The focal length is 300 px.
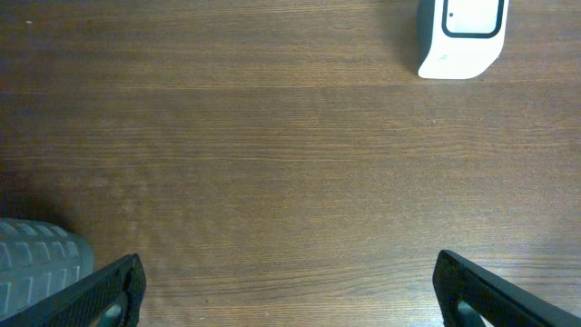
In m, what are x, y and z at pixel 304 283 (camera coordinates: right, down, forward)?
(0.016, 0.148, 0.365)

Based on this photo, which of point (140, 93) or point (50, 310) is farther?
point (140, 93)

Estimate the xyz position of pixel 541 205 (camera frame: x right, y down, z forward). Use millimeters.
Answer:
(333, 55, 389)

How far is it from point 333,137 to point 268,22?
0.645 feet

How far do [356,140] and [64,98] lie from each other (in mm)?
406

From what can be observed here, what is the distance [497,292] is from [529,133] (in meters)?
0.448

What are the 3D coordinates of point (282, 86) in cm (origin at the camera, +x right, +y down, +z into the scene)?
(-1.3, -10.8, 41.2)

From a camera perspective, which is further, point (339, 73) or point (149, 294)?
point (339, 73)

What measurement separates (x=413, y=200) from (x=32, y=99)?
0.536 meters

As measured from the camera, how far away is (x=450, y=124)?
40.7 cm

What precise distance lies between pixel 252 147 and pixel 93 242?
235mm

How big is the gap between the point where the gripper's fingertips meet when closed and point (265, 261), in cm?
29.0

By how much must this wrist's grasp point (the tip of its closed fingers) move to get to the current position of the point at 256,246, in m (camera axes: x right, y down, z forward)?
(-0.044, 0.070, 0.277)

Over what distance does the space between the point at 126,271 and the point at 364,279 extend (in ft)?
1.096

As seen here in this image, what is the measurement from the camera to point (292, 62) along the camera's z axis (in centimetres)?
41.9

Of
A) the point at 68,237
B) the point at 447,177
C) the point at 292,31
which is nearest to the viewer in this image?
the point at 68,237

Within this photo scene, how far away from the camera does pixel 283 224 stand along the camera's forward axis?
0.378m

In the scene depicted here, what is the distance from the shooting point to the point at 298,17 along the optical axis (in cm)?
43.2

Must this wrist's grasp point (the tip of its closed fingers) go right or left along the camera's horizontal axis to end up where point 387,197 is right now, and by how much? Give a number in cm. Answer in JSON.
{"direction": "right", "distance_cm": 12.6}

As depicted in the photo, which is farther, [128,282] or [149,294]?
[149,294]

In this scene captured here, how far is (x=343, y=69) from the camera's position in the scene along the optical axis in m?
0.419

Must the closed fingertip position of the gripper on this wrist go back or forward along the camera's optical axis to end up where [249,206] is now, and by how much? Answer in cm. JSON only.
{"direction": "forward", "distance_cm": 28.6}

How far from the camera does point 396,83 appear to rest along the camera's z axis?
1.366ft

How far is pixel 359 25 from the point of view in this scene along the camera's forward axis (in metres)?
0.431

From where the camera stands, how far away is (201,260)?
1.208 ft

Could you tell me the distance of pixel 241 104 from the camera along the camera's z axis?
0.407 metres

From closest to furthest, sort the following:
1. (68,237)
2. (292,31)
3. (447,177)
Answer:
(68,237)
(447,177)
(292,31)
